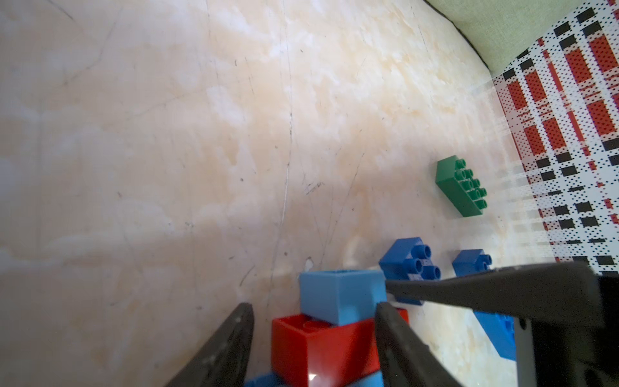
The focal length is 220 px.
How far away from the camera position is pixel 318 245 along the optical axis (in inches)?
5.15

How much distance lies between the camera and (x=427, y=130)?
0.833 feet

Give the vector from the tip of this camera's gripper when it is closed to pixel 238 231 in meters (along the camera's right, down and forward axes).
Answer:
(-0.036, -0.032, 0.011)

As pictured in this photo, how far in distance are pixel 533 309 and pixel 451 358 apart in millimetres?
133

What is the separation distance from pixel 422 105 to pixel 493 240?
19.1cm

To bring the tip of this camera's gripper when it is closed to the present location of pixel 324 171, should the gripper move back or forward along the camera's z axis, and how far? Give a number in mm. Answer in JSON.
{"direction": "forward", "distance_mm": 53}

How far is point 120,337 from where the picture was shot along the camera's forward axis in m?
0.075

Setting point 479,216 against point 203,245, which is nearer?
point 203,245

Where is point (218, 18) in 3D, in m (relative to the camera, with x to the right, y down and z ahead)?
(-0.056, -0.095, 0.128)

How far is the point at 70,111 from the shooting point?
82 mm

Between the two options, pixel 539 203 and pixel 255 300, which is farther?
pixel 539 203

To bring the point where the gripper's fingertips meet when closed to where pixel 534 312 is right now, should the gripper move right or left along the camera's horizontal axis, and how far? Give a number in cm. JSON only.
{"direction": "right", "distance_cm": 8.4}

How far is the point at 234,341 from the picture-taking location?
0.250 ft

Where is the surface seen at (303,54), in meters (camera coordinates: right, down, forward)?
(-0.007, -0.096, 0.163)

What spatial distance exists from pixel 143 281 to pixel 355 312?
8.6 cm

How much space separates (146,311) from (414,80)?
1.015ft

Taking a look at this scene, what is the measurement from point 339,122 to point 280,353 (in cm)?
14.1

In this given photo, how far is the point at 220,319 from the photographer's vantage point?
0.094m

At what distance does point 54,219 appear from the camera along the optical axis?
7.3 cm

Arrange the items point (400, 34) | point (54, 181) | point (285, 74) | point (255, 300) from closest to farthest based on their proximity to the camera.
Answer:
point (54, 181) → point (255, 300) → point (285, 74) → point (400, 34)

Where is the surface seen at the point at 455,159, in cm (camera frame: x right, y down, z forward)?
(15.3, -3.2, 23.2)

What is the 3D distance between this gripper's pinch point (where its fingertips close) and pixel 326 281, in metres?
0.014

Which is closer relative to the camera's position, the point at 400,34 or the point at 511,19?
the point at 400,34

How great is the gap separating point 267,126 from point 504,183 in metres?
0.440

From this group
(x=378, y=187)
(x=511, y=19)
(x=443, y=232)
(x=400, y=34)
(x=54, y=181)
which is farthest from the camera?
(x=511, y=19)

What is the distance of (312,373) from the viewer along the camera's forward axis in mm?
78

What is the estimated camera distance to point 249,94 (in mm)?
128
